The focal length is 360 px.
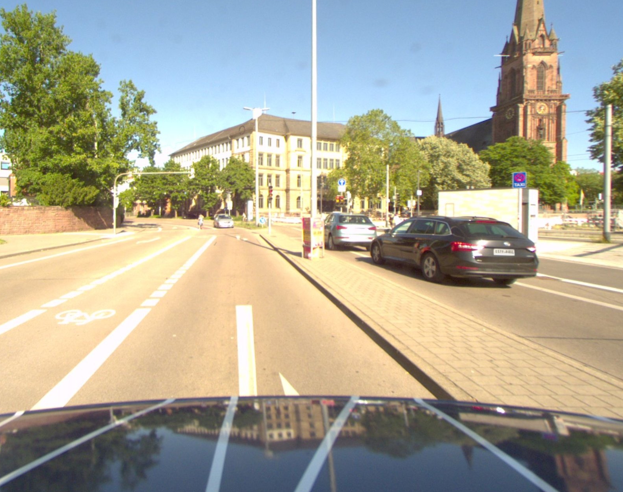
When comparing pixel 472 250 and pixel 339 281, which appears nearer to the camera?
pixel 472 250

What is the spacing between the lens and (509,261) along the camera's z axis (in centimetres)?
792

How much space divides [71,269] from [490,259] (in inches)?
445

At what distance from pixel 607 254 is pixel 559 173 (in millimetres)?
82163

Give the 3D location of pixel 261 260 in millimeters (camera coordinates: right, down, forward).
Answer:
(-1892, 512, 12764)

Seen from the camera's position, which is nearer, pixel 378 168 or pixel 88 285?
pixel 88 285

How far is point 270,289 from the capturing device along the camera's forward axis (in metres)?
7.86

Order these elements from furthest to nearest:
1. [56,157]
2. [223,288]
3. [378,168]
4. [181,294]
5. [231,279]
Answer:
[378,168] → [56,157] → [231,279] → [223,288] → [181,294]

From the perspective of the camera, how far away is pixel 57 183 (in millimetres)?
26224

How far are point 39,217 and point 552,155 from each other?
102 m

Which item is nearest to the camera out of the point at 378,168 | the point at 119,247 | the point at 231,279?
the point at 231,279

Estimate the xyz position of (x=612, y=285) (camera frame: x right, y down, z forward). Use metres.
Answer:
(6.89, 0.87, 10.36)

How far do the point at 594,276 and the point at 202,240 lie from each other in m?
17.5

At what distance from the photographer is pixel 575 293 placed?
9244 mm

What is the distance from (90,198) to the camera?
27.8m

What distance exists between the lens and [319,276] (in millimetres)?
8924

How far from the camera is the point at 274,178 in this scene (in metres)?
78.4

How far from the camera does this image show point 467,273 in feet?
25.4

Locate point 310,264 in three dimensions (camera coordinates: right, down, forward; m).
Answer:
(-0.13, 0.52, 10.81)

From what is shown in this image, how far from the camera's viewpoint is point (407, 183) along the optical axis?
65.8 meters

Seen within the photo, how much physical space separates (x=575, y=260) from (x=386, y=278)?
8873 mm

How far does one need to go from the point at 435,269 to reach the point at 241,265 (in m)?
5.71

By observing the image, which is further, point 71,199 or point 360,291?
point 71,199
